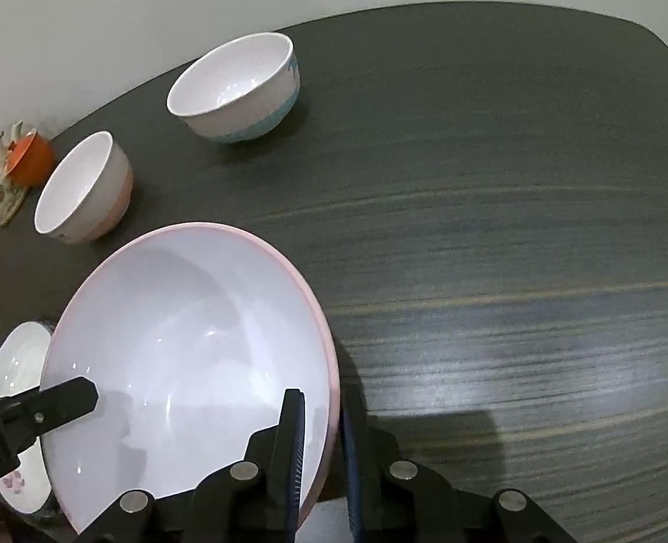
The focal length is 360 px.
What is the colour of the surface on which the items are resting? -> The surface is dark grey.
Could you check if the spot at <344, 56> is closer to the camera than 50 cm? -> Yes
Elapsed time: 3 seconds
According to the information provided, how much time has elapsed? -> 3 seconds
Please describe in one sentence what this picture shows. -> The picture shows a robotic gripper at a large, pink-rimmed white bowl on a dark, streaked surface, with smaller bowls and an orange object nearby.
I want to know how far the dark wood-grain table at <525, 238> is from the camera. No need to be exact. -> Along the camera's viewing axis, the dark wood-grain table at <525, 238> is 20 cm out.
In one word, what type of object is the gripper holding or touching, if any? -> Bowl
